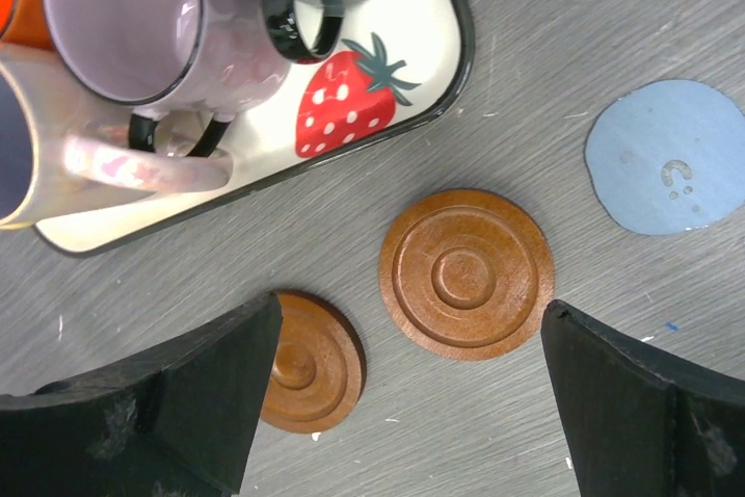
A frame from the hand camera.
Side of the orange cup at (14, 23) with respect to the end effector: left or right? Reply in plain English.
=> From the hand's current position, the orange cup at (14, 23) is to the left.
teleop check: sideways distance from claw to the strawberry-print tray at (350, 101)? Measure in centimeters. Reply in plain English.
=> Measured sideways from the fingers, the position of the strawberry-print tray at (350, 101) is 3.7 cm left.
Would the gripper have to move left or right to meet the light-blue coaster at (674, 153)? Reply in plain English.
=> Aligning the TCP with the light-blue coaster at (674, 153) requires a shift to the right.
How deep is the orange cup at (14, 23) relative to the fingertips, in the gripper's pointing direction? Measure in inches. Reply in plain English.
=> Only counting the approach direction, the orange cup at (14, 23) is forward of the fingertip plane by 5.9 in.
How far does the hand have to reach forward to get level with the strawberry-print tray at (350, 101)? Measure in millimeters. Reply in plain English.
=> The gripper's remaining advance to be level with the strawberry-print tray at (350, 101) is 166 mm.
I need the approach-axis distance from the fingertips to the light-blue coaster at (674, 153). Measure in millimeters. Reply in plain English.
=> The along-axis distance from the fingertips to the light-blue coaster at (674, 153) works out to 116 mm.
